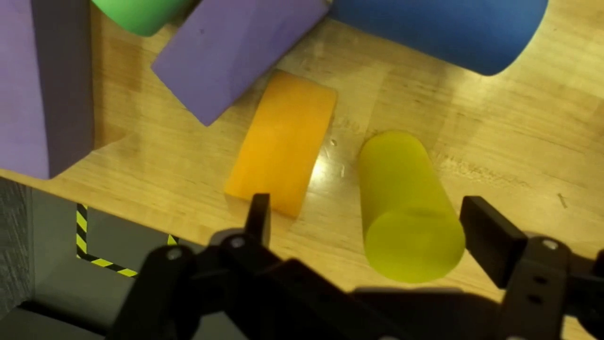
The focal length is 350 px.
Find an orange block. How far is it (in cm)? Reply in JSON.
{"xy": [286, 133], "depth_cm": 16.9}
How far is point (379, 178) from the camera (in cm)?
14.4
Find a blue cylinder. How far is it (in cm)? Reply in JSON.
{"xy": [474, 33], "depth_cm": 12.8}
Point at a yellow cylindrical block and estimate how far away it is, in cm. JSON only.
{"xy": [414, 237], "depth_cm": 12.1}
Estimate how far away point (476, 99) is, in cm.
17.9
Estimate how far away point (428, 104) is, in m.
0.183
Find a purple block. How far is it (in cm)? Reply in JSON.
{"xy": [236, 36], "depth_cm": 14.9}
